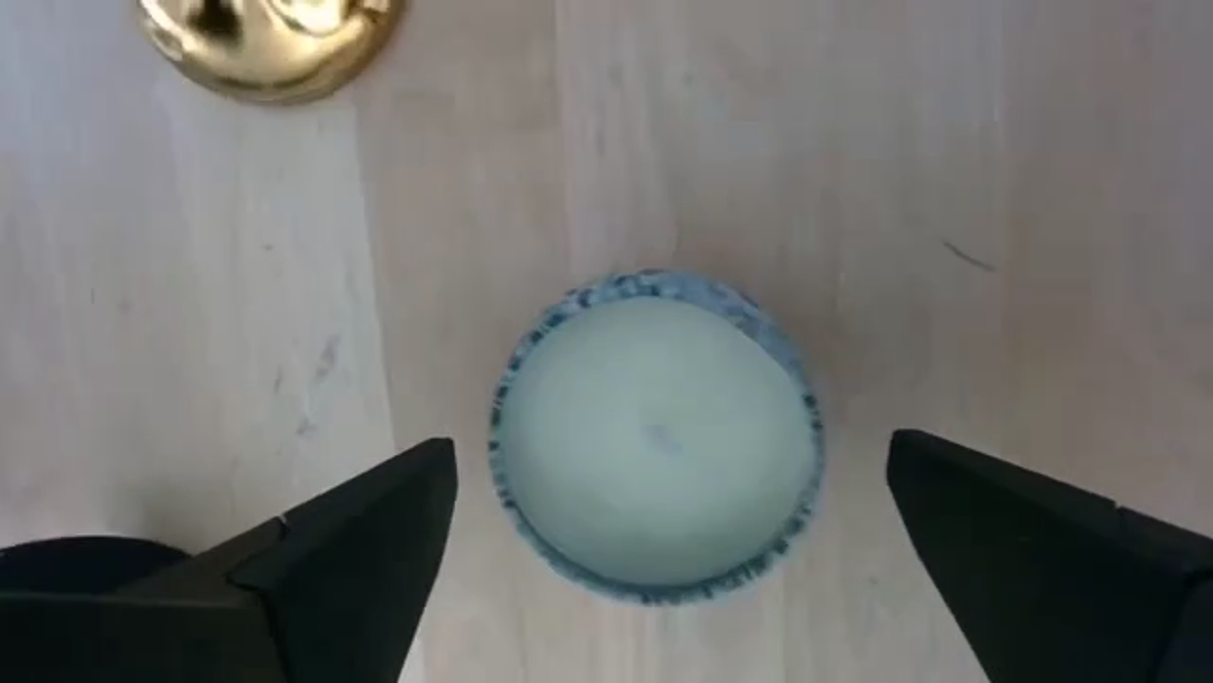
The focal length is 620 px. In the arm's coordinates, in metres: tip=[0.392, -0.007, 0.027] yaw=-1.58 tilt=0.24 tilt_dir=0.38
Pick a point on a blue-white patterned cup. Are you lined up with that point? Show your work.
Blue-white patterned cup: at (579, 556)
Where the gripper would land: (668, 452)
Offset right in the image ≈ -0.017 m
Offset up in the image ≈ -0.020 m
Image right, in the arm's axes = (cos(yaw), sin(yaw)) = (cos(-1.58), sin(-1.58)) = (-0.009, -1.000)
Image up, in the arm's axes = (-sin(yaw), cos(yaw)) = (1.000, -0.009)
Move = offset right · image right + offset up · image up = -0.017 · (-0.009, -1.000) + (-0.020) · (1.000, -0.009) = (-0.020, 0.017) m
Target = tip + move = (0.392, -0.007) + (-0.020, 0.017) = (0.372, 0.010) m
Length of the move = √((-0.020)² + 0.017²) = 0.026 m
Lined up (within 0.02 m)? 0.026 ≥ 0.02, so no
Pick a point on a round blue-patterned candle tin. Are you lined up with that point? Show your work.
Round blue-patterned candle tin: at (658, 446)
Where the gripper would land: (668, 452)
Offset right in the image ≈ -0.002 m
Offset up in the image ≈ 0.001 m
Image right, in the arm's axes = (cos(yaw), sin(yaw)) = (cos(-1.58), sin(-1.58)) = (-0.009, -1.000)
Image up, in the arm's axes = (-sin(yaw), cos(yaw)) = (1.000, -0.009)
Move = offset right · image right + offset up · image up = -0.002 · (-0.009, -1.000) + 0.001 · (1.000, -0.009) = (0.001, 0.002) m
Target = tip + move = (0.392, -0.007) + (0.001, 0.002) = (0.393, -0.005) m
Length of the move = √(0.001² + 0.002²) = 0.002 m
Lined up (within 0.02 m)? 0.002 < 0.02, so yes
